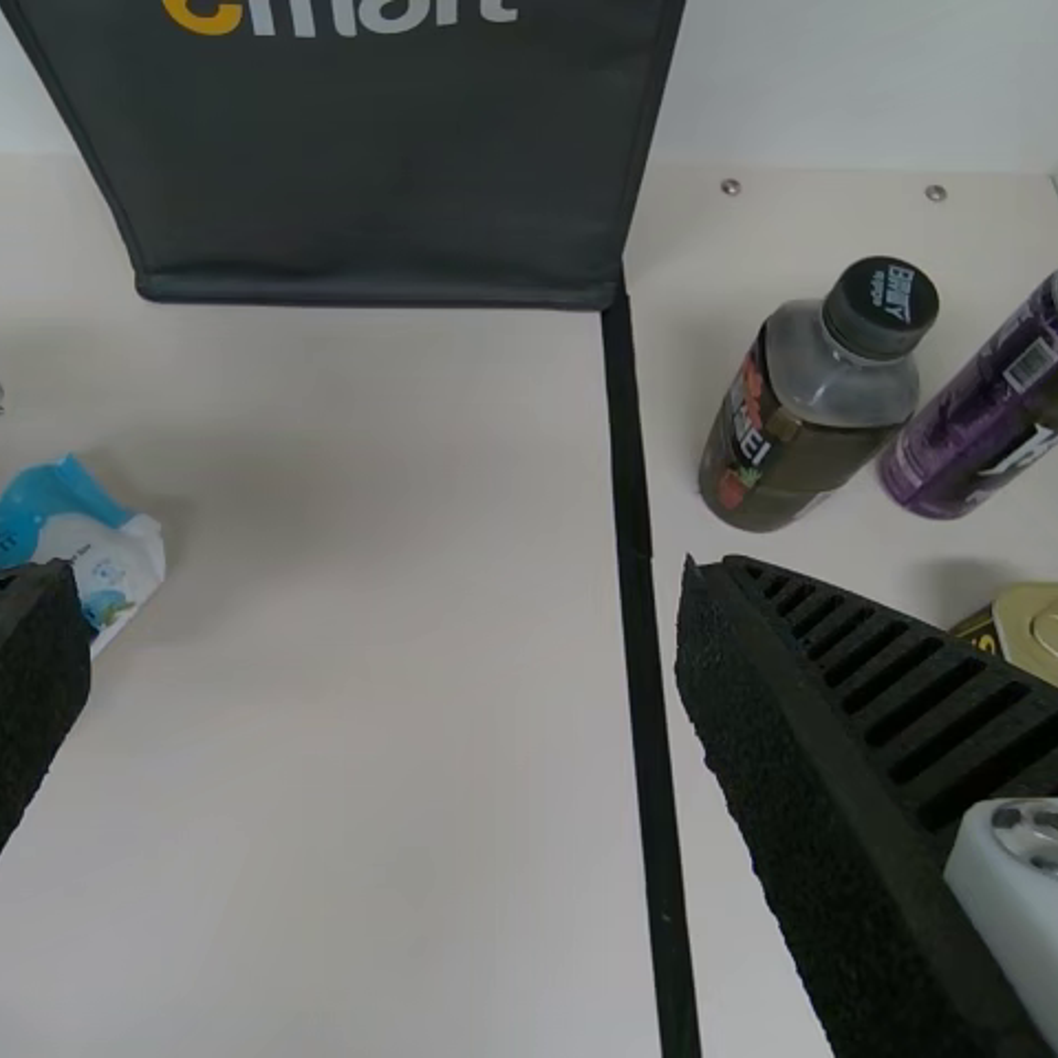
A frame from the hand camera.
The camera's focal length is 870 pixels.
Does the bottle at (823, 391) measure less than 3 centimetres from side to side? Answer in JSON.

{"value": false}

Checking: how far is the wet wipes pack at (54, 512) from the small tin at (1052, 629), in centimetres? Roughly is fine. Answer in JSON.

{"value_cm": 48}

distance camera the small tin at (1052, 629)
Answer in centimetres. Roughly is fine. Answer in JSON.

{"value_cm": 41}

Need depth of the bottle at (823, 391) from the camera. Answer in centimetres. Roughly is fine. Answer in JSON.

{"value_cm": 37}

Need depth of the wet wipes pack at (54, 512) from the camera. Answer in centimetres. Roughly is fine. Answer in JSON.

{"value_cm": 41}

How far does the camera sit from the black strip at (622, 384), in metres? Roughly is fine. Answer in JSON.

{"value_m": 0.52}

